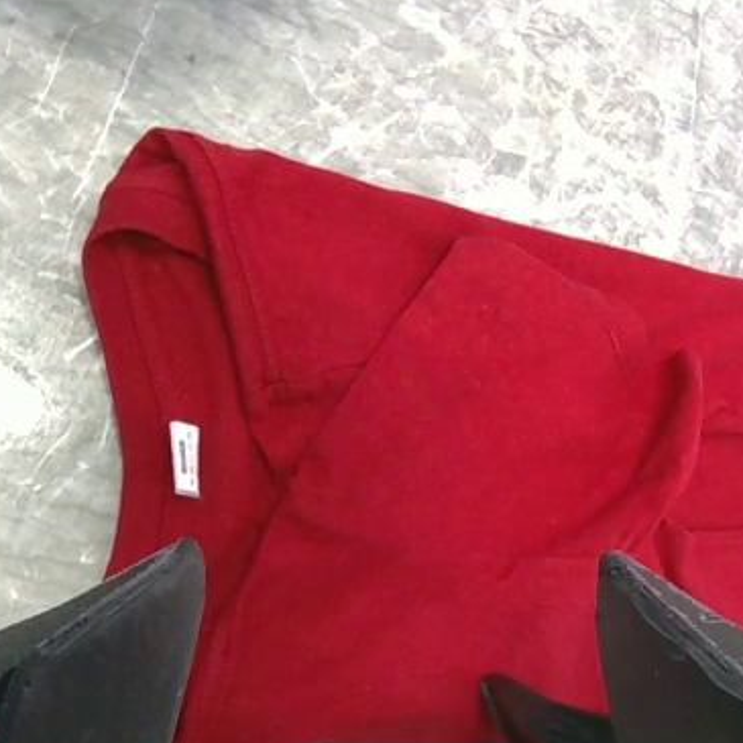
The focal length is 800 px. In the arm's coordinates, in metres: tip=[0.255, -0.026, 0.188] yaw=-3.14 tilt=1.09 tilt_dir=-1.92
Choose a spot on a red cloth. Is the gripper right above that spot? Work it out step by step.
Red cloth: pixel (446, 402)
Going straight down, the gripper lands at: (153, 559)
Offset right in the image ≈ 0.121 m
Offset up in the image ≈ 0.071 m
Image right, in the arm's axes = (cos(yaw), sin(yaw)) = (cos(-3.14), sin(-3.14)) = (-1.000, -0.002)
Image up, in the arm's axes = (-sin(yaw), cos(yaw)) = (0.002, -1.000)
Move = offset right · image right + offset up · image up = 0.121 · (-1.000, -0.002) + 0.071 · (0.002, -1.000) = (-0.121, -0.071) m
Target = tip + move = (0.255, -0.026) + (-0.121, -0.071) = (0.134, -0.097) m
Distance to move = √((-0.121)² + (-0.071)²) = 0.140 m
Lined up (within 0.02 m)? 0.140 ≥ 0.02, so no
